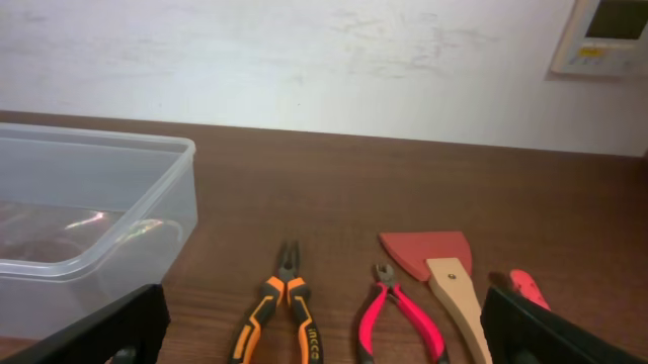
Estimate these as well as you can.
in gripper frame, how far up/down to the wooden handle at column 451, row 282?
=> 140 millimeters down
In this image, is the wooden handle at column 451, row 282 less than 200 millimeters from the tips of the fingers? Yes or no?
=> no
